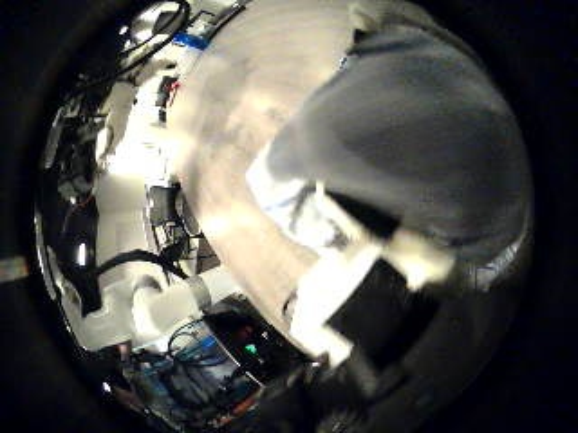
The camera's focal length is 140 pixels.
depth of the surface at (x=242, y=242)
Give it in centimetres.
About 23.0 cm
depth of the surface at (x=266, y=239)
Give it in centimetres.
About 19.6 cm
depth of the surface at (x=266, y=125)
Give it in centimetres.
About 17.0 cm
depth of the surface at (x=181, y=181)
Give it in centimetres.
About 40.6 cm
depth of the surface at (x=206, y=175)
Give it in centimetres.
About 28.2 cm
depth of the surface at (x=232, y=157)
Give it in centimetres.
About 22.0 cm
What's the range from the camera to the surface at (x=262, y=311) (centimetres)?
About 23.1 cm
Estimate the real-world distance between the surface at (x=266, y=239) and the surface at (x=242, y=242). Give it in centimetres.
About 5.9 cm
